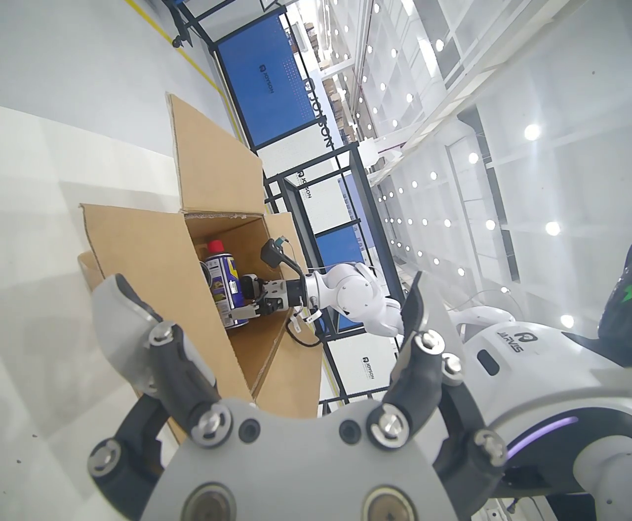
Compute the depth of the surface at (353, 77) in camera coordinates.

540 cm

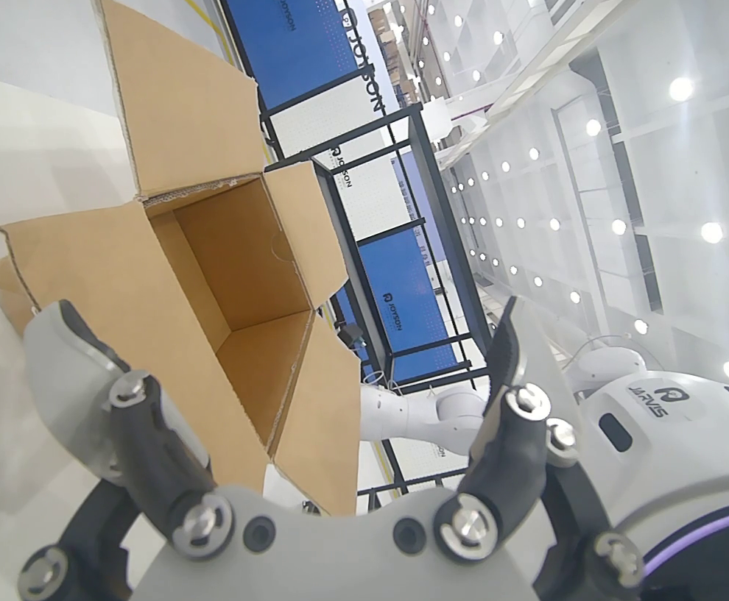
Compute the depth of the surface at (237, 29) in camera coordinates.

299 cm

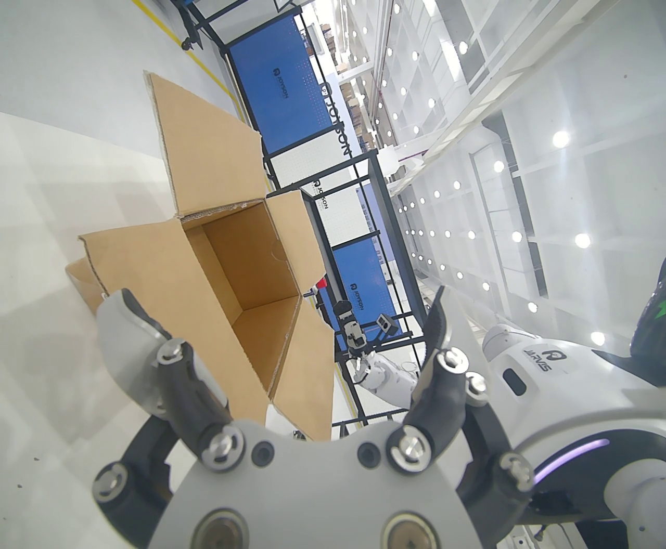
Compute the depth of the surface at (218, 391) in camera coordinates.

8 cm

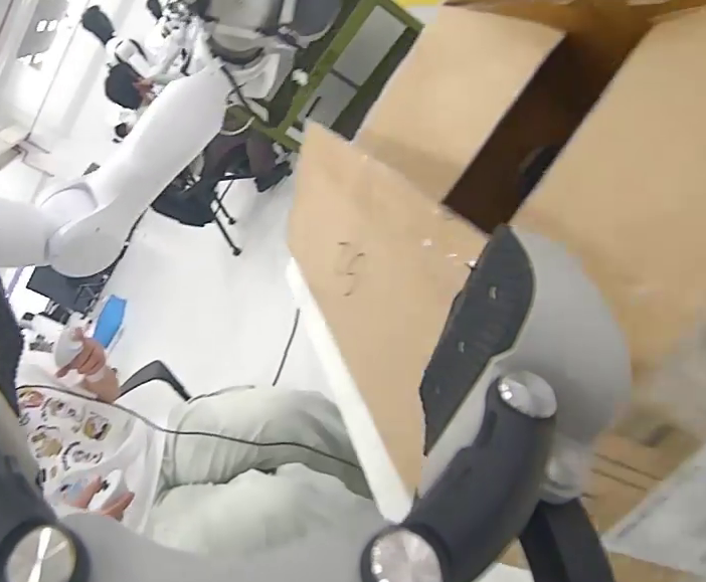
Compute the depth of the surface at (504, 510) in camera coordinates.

7 cm

